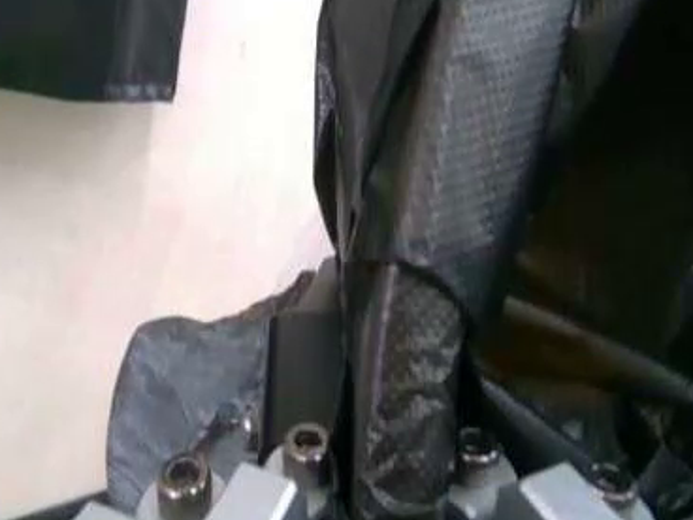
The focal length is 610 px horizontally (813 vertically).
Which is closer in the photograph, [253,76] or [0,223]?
[0,223]

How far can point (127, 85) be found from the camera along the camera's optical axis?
44.6 cm

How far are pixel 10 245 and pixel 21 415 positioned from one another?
0.140 m

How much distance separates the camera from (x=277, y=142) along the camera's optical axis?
658 mm

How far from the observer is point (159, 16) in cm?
45.9

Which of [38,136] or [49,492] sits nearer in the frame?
[38,136]

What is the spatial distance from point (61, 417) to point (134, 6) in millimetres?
325

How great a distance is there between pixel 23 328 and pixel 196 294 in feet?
0.607

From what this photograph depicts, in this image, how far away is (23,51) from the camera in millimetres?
384

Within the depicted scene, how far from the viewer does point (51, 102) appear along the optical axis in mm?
469

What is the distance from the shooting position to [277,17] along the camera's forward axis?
1.948ft

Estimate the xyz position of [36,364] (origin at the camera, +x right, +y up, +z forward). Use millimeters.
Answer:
(-288, -73, 544)

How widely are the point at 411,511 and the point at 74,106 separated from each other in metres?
0.471

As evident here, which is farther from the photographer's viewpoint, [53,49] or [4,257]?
[4,257]

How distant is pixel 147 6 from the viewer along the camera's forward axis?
1.464 ft

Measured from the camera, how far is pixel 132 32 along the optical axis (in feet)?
1.442

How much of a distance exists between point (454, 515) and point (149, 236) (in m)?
0.533

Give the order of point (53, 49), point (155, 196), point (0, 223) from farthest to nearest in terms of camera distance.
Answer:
point (155, 196) → point (0, 223) → point (53, 49)

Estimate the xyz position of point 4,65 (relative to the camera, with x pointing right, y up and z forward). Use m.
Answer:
(-0.219, 0.093, 0.378)

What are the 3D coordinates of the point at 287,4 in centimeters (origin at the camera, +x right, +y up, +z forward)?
(-5.8, 18.3, 59.4)

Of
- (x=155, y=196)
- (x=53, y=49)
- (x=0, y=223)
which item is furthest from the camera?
(x=155, y=196)

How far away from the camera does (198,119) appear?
22.49 inches
